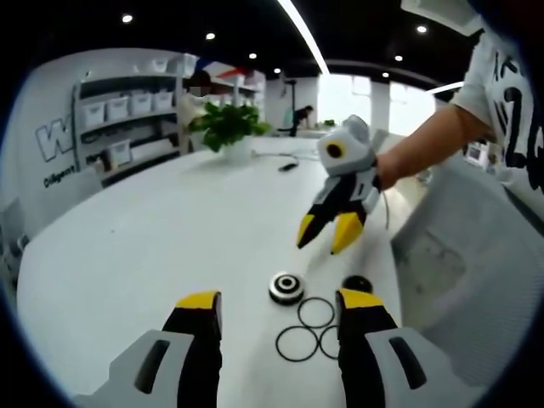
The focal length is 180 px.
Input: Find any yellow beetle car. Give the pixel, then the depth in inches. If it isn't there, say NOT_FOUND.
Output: NOT_FOUND
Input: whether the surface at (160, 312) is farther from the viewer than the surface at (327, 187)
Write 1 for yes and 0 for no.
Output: 0
